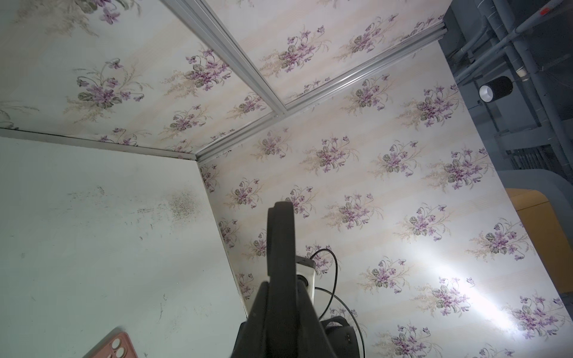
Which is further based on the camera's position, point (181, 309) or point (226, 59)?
point (181, 309)

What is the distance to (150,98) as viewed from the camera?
1.556 ft

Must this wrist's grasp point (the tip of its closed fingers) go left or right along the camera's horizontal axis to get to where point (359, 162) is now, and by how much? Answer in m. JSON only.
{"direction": "right", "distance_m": 0.278}

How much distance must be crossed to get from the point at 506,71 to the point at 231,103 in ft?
9.029

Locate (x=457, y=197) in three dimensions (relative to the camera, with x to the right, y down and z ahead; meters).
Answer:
(0.575, 0.066, 0.662)

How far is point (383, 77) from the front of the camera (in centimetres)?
70.5

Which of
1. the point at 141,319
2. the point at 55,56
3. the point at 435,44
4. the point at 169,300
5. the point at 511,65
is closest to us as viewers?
the point at 55,56

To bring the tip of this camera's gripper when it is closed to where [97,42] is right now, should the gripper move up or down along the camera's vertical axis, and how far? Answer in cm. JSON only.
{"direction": "up", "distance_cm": 25.2}

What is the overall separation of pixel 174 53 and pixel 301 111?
473 mm

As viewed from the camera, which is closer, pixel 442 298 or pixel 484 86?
pixel 442 298

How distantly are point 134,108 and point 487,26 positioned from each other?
2879 mm

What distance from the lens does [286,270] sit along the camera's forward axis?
7.4 cm

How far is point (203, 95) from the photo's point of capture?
54.3 centimetres

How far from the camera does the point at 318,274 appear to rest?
772 millimetres

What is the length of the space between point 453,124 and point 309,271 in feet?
2.356

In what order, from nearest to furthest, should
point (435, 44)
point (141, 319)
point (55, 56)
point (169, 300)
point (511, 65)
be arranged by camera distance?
point (55, 56)
point (141, 319)
point (169, 300)
point (435, 44)
point (511, 65)

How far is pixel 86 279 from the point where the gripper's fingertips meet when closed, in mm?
466

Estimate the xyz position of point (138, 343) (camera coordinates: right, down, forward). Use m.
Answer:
(-0.291, 0.314, 0.403)

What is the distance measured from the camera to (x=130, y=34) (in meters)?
0.333

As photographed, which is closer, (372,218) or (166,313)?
(166,313)

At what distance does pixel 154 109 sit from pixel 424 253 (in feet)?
3.022

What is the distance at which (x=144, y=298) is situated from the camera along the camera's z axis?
442 millimetres

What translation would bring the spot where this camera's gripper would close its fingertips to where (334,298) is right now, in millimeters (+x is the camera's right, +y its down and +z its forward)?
(194, 379, 660)

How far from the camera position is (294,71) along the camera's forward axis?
598mm

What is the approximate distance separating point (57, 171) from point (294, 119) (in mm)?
653

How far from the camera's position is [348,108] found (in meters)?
0.736

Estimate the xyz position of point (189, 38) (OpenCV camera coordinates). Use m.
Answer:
(-0.177, -0.247, 0.383)
